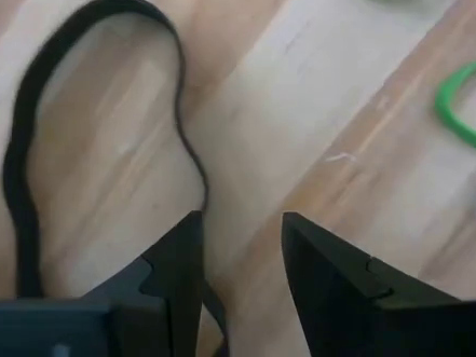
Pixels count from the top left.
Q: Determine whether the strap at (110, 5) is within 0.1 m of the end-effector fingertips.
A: Yes.
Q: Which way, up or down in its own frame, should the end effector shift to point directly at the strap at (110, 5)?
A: Up.
